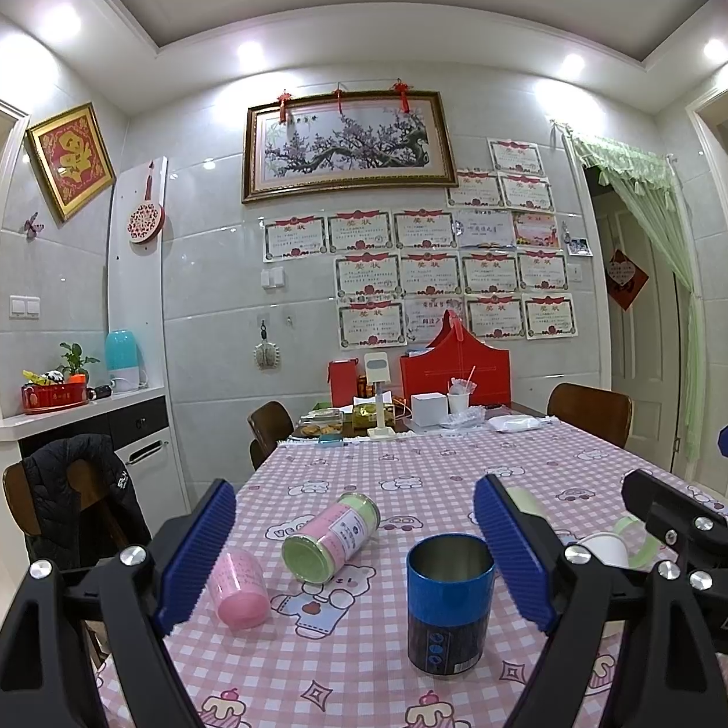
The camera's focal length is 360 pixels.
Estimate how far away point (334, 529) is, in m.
0.386
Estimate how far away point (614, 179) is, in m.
1.316
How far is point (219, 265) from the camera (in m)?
1.477
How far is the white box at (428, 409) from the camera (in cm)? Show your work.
True span ≈ 11.3 cm
Endpoints: (412, 411), (447, 407)
Span in pixels = sqrt((447 - 412)^2 + (411 - 407)^2) = 35 px
Distance from the camera = focal length * true span / span in pixels = 360 * 11.3 / 35 = 116.2 cm
